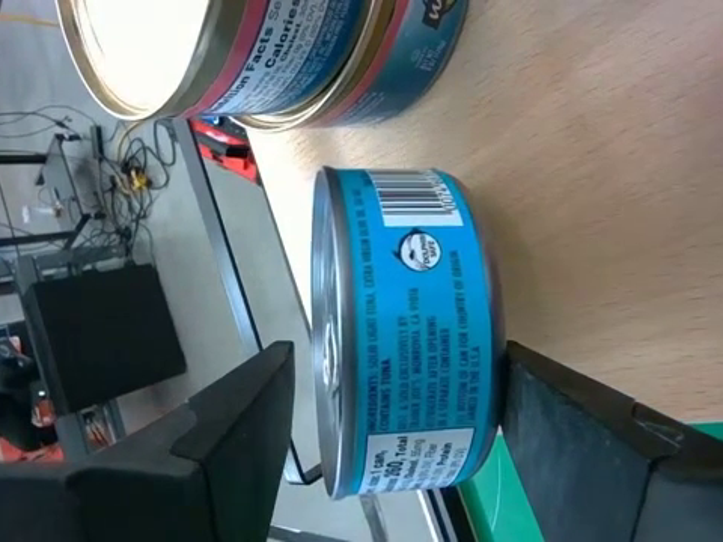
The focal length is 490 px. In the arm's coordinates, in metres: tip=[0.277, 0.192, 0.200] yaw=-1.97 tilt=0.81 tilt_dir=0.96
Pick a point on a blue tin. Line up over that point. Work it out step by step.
Blue tin: pixel (408, 331)
Where the gripper would land: (395, 360)
Offset right in the image ≈ 0.011 m
Offset up in the image ≈ 0.011 m
Image right, in the arm's axes = (cos(yaw), sin(yaw)) = (cos(-1.97), sin(-1.97)) = (-0.389, -0.921)
Image up, in the arm's axes = (-sin(yaw), cos(yaw)) = (0.921, -0.389)
Move = offset right × image right + offset up × image up = 0.011 × (-0.389, -0.921) + 0.011 × (0.921, -0.389) = (0.006, -0.014) m
Goal = tip + move = (0.277, 0.192) + (0.006, -0.014) = (0.283, 0.178) m
Distance to move = √(0.006² + (-0.014)²) = 0.015 m
Lined up before the move (within 0.02 m)? 0.015 < 0.02, so yes
